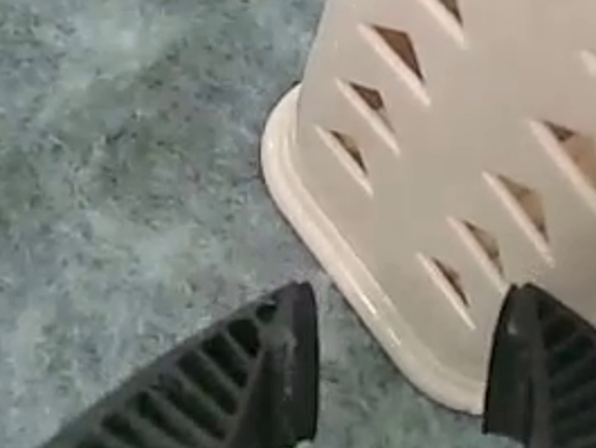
The camera is separated from the spot at (381,142) by one hundred forty-six millimetres.
The distance between the lens and the spot at (158,278) is one hundred sixty-six millimetres.
The spot at (124,39) sits one hundred seventy-nine millimetres from the camera.
Taking depth into account, the spot at (21,95) and the spot at (70,172) are sixteen millimetres apart.
The camera sees the spot at (61,48) at a depth of one hundred seventy-six millimetres.
The spot at (124,39) and the spot at (381,142) sit about fifty-eight millimetres from each other.
As far as I can tell, the spot at (70,172) is one hundred sixty-nine millimetres from the camera.
The segment joining the spot at (82,404) and the spot at (61,48) has a length of sixty millimetres.
